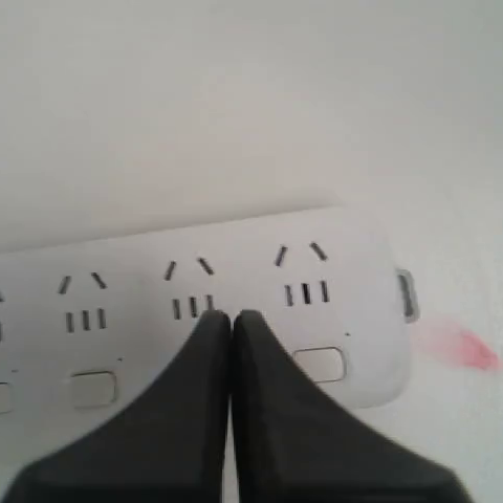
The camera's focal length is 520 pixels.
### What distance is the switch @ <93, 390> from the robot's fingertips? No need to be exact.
9 centimetres

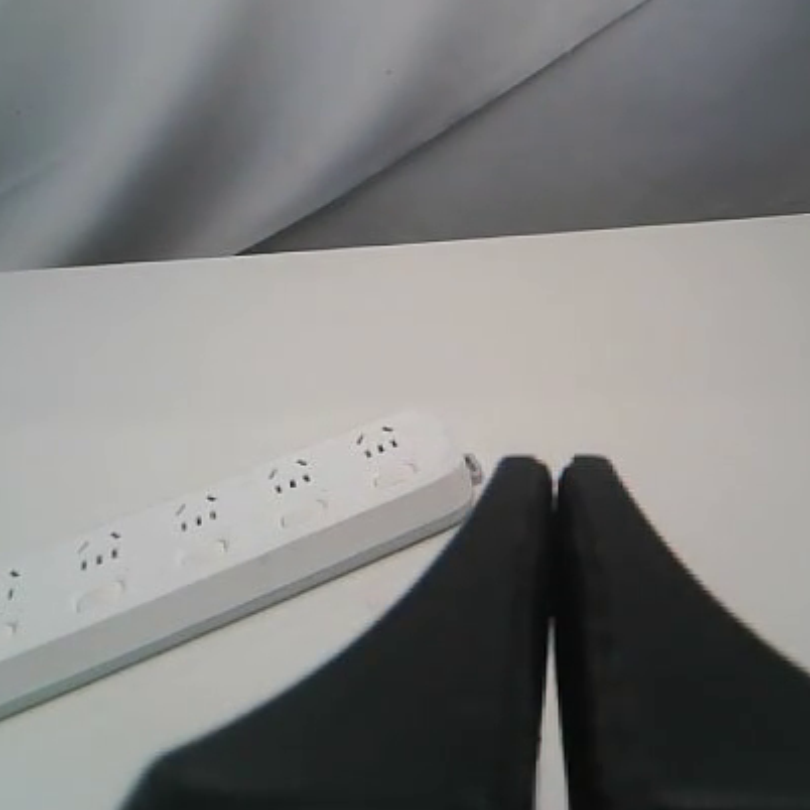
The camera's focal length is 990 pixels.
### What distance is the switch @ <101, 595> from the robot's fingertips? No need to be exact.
36 centimetres

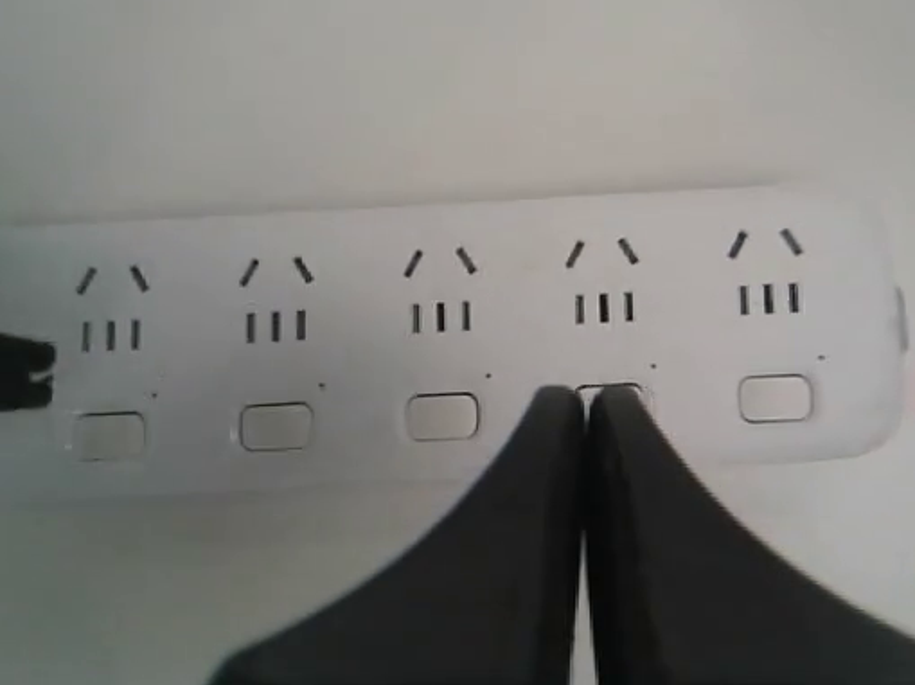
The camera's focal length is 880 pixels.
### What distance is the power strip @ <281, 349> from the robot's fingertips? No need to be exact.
13 centimetres

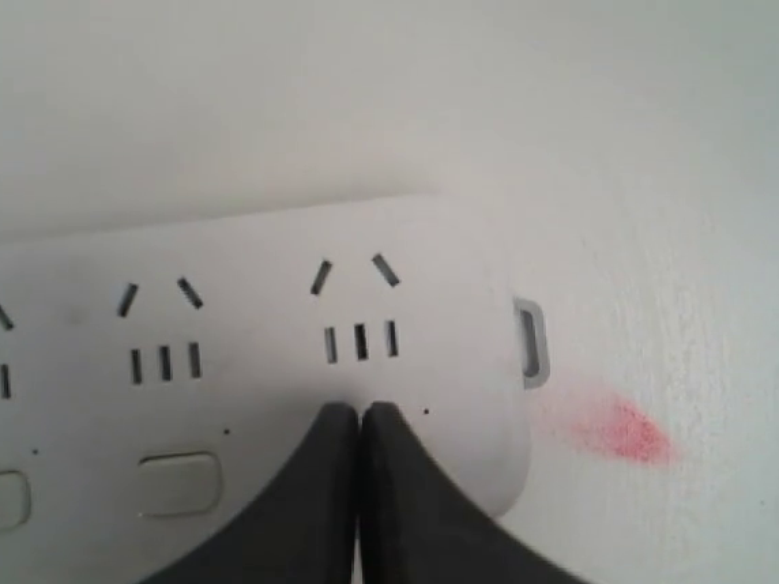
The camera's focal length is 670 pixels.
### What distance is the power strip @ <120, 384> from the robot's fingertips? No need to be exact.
6 centimetres

